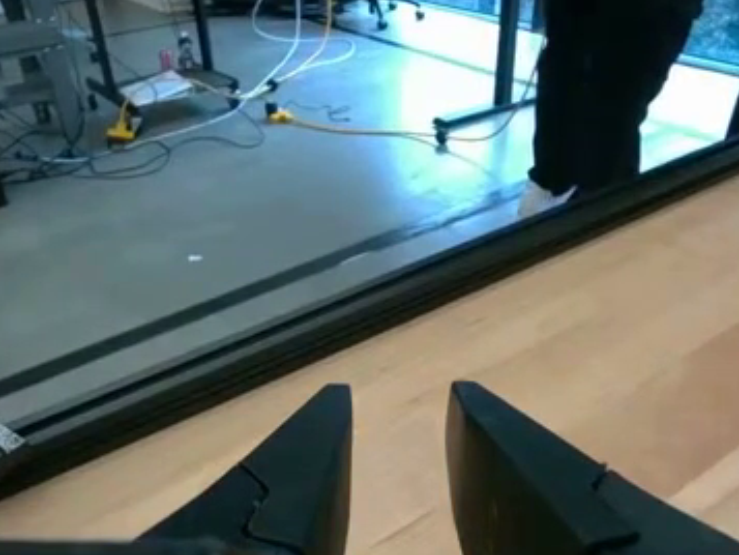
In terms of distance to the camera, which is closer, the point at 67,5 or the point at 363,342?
the point at 363,342

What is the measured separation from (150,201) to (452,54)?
2.047 metres

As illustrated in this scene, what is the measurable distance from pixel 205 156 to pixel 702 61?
243.7 cm

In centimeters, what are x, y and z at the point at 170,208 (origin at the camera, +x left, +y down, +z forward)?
(67.3, -23.4, 224.2)

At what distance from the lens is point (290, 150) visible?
2638 mm

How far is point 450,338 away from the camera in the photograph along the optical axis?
1.136 ft

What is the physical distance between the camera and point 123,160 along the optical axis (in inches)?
101.74

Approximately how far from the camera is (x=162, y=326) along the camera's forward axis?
5.454ft

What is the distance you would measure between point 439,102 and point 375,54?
2.784 ft

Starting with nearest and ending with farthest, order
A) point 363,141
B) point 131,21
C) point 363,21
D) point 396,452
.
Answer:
1. point 396,452
2. point 363,141
3. point 131,21
4. point 363,21

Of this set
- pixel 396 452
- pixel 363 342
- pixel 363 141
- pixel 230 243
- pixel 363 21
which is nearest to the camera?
pixel 396 452

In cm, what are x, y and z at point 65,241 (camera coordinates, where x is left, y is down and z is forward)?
(96.0, -11.4, 206.8)

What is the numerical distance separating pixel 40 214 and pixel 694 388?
2321 mm

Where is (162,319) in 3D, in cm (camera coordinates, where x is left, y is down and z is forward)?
(54.0, 11.1, 171.7)

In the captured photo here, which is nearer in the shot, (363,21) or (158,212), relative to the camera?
(158,212)

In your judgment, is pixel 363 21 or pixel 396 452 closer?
pixel 396 452

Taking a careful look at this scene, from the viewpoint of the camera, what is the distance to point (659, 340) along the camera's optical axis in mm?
341

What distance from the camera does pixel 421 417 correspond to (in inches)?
11.77

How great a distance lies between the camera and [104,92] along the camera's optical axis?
277.0cm

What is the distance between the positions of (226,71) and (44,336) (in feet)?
6.904

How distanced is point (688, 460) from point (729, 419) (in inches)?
1.38

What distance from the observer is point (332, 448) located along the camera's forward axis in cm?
7.9

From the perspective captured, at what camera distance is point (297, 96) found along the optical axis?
3.173m
